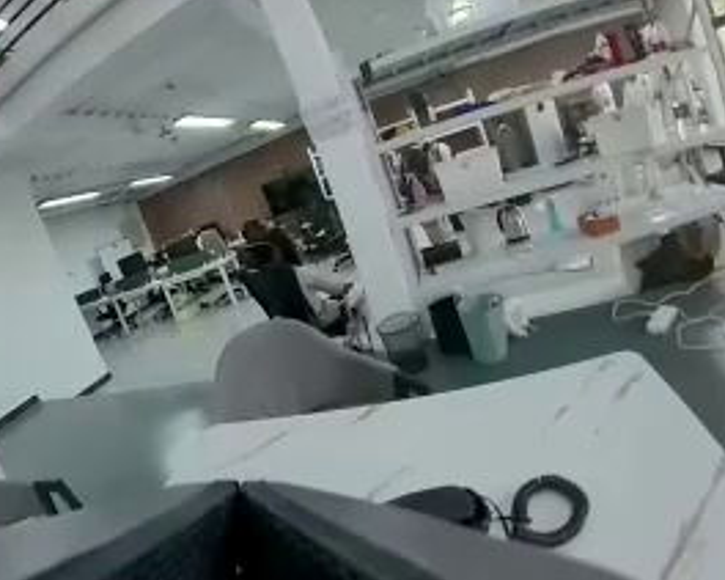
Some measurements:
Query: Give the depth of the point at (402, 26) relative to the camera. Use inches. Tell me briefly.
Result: The range from the camera to the point at (402, 26) is 170.1 in.
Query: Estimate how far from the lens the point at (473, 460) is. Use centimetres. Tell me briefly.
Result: The point at (473, 460) sits 48.9 cm from the camera.
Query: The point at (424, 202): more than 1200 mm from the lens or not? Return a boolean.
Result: True
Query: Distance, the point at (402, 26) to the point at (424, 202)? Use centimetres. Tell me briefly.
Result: A string stretched from the point at (402, 26) to the point at (424, 202) would measure 294.3 cm.
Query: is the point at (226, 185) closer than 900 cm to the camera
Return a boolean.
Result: True
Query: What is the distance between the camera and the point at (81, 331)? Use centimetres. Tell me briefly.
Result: Seen from the camera, the point at (81, 331) lies at a depth of 389.7 cm.
